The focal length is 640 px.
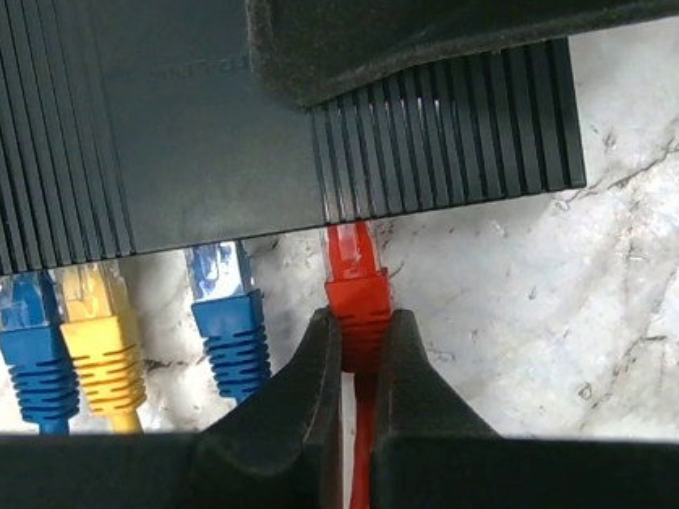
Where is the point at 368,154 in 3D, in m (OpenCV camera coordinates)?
(0.006, -0.019, 0.122)

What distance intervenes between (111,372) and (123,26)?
2.88 inches

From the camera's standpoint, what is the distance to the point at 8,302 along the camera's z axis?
0.472 ft

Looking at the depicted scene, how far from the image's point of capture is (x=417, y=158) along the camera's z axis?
0.394 feet

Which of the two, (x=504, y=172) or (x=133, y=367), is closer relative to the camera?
(x=504, y=172)

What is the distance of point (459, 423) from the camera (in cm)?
8.2

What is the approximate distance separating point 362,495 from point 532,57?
94 millimetres

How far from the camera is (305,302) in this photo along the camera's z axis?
15.5cm

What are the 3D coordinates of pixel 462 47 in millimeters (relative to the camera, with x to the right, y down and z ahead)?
(17, -29, 86)

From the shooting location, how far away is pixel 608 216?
14.4 centimetres

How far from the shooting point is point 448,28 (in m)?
0.09

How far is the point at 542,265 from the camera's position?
0.482 feet

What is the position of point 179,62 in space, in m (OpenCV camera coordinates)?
(-0.031, -0.037, 0.125)

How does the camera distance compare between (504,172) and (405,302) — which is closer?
(504,172)

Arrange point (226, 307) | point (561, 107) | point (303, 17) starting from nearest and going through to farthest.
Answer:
point (303, 17) < point (561, 107) < point (226, 307)

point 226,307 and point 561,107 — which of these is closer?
point 561,107

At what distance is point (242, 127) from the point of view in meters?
0.12

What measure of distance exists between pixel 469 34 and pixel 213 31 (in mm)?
59

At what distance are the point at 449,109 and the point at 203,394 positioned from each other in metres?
0.09

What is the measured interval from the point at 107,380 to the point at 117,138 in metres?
0.05

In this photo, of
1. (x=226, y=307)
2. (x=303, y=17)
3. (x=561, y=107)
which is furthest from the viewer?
(x=226, y=307)

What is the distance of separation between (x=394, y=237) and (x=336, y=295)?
2.4 cm

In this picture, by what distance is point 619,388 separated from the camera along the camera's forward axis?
0.15 meters
